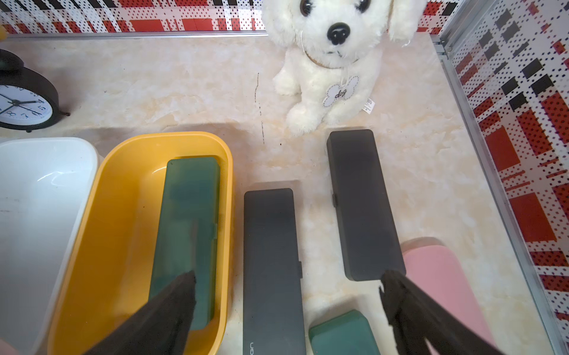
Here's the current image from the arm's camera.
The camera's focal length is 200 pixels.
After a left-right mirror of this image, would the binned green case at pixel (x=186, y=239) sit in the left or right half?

Right

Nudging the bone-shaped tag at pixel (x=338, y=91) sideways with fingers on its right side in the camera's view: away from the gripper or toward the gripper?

Toward the gripper

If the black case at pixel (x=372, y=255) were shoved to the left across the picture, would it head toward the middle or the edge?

The middle

